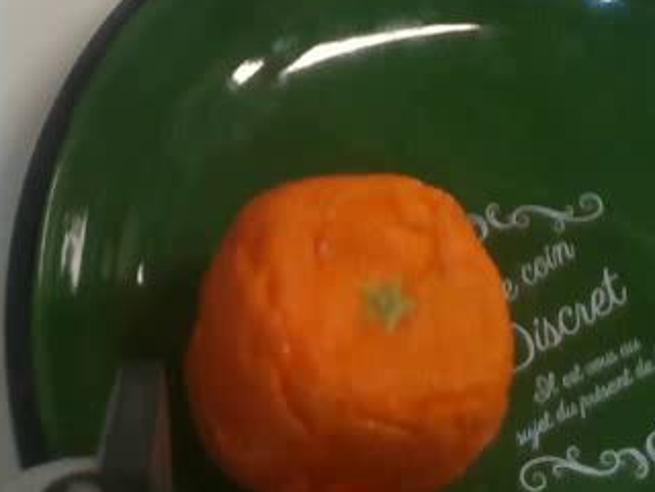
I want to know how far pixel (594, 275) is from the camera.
280mm
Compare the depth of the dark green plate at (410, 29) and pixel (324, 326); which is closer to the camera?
pixel (324, 326)
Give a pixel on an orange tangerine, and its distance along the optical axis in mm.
(353, 341), 219mm
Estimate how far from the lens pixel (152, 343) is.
254mm
